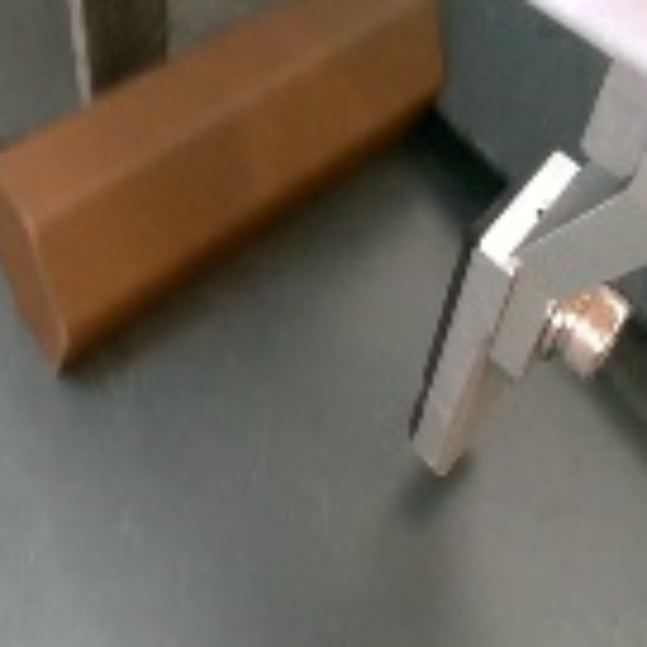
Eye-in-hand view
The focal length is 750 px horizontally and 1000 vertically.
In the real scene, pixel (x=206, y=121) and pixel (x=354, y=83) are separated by 3.8 cm, point to point.
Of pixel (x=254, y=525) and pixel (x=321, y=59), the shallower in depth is pixel (x=254, y=525).
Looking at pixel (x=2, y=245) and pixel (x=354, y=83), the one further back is pixel (x=354, y=83).
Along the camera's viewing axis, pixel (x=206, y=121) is 13.9 cm out.
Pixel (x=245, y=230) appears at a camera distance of 15.0 cm.
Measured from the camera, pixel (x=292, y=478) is 13.6 cm away.
